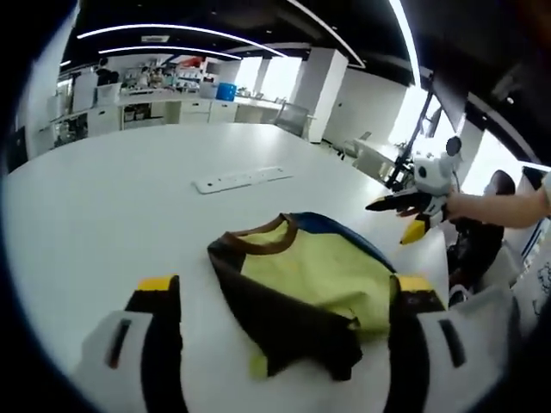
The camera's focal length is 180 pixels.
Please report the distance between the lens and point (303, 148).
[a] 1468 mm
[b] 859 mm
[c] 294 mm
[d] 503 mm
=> b
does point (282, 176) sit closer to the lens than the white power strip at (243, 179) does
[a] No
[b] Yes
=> a
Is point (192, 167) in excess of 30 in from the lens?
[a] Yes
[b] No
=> b
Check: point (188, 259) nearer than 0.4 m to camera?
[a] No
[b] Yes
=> b
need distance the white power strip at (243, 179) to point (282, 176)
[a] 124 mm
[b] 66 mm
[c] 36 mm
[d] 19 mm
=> a
